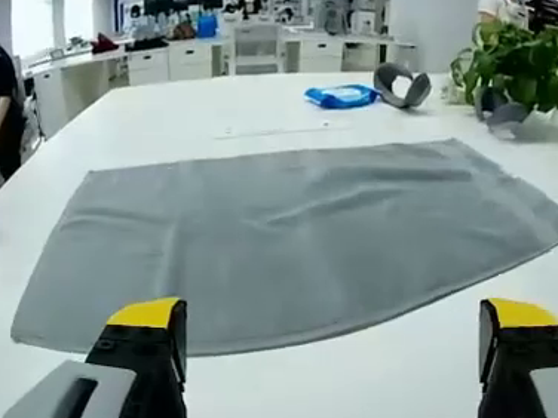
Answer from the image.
Give me the range from the camera to the crumpled blue cloth @ (339, 97).
73.2 cm
Give me the range from the camera to pixel (377, 270).
29.2 cm
Give me the range from the camera to pixel (254, 257).
31.9 cm
Give me the range from the camera to pixel (181, 40).
302.3 cm
Give me the range from the camera to pixel (120, 97).
92.5 cm
Give me the range from the camera to pixel (106, 229).
35.6 cm
Please determine whether pixel (411, 340) is closer to the camera than pixel (350, 199).
Yes
